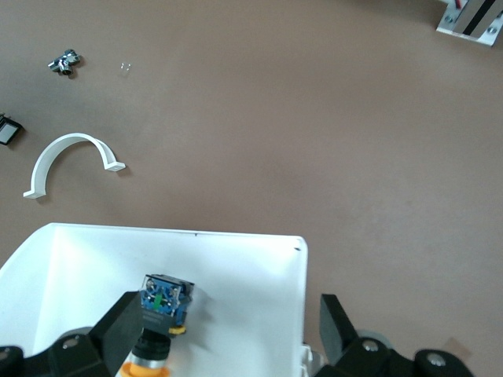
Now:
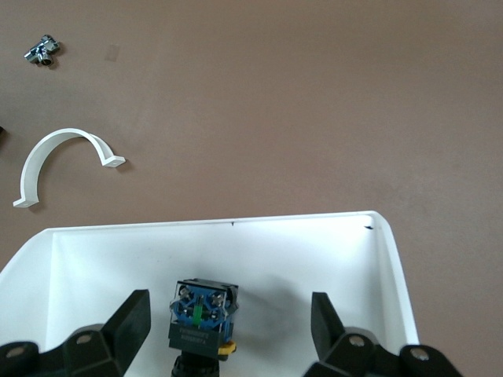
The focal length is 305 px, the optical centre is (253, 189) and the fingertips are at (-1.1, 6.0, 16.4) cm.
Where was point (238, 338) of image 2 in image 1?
[190, 324]
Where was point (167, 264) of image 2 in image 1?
[142, 260]
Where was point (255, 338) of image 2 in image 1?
[203, 325]
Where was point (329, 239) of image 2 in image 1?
[266, 254]
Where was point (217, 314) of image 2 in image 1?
[172, 302]
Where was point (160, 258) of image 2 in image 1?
[138, 256]
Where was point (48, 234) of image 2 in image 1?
[51, 228]
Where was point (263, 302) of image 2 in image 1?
[212, 298]
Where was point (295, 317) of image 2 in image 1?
[234, 312]
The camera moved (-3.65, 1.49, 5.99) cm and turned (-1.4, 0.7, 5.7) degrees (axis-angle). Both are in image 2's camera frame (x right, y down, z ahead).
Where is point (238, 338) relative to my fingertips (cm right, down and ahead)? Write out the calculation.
Match in image 1: (190, 324)
Lens distortion: small
Corrected for the turn = (190, 324) rotated by (1.4, -0.7, -5.7) degrees = (200, 321)
Parallax in x = 200 - 238 = -38 px
Pixels from centre = 200 - 253 = -53 px
Depth = (focal length * move right - pixels from centre * move ahead) / parallax = (305 * (-3.65) - (-53) * 5.99) / (-38) = (-1113.25 - (-317.47)) / (-38) = -795.78 / (-38) = 20.9 cm
Right of the camera = (x - centre x) * depth / focal length = (238 - 253) * 20.9 / 305 = -1.0 cm
Down from the camera = (y - centre y) * depth / focal length = (338 - 189) * 20.9 / 305 = 10.2 cm
From the fingertips = (right, down, depth) - fingertips = (-1.0, 10.2, 20.9) - (-1.1, 6.0, 16.4) = (0.1, 4.2, 4.5) cm
Between the fingers? no
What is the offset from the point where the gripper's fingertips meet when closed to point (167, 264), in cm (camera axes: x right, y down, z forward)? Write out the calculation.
Match in image 1: (142, 260)
Lens distortion: small
Corrected for the turn = (142, 260) rotated by (1.4, -0.7, -5.7) degrees = (146, 263)
Parallax in x = 146 - 167 = -21 px
Pixels from centre = 146 - 253 = -107 px
Depth = (focal length * move right - pixels from centre * move ahead) / parallax = (305 * (-3.65) - (-107) * 5.99) / (-21) = (-1113.25 - (-640.93)) / (-21) = -472.32 / (-21) = 22.5 cm
Right of the camera = (x - centre x) * depth / focal length = (167 - 253) * 22.5 / 305 = -6.3 cm
Down from the camera = (y - centre y) * depth / focal length = (264 - 189) * 22.5 / 305 = 5.5 cm
From the fingertips = (right, down, depth) - fingertips = (-6.3, 5.5, 22.5) - (-1.1, 6.0, 16.4) = (-5.2, -0.5, 6.1) cm
Between the fingers? no
